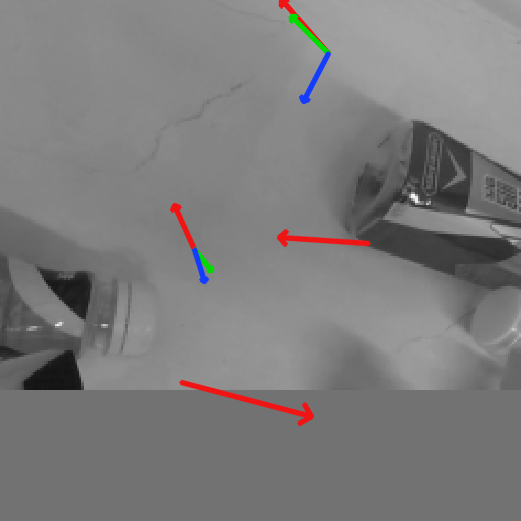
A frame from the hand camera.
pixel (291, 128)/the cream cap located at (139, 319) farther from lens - Pixel (291, 128)
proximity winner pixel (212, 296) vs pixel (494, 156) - Pixel (212, 296)
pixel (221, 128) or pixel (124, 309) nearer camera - Pixel (124, 309)
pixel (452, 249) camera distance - 22.0cm
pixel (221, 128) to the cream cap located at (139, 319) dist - 13.0cm
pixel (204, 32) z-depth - 29.4cm
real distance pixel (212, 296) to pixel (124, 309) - 5.4cm
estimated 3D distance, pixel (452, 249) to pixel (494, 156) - 13.9cm
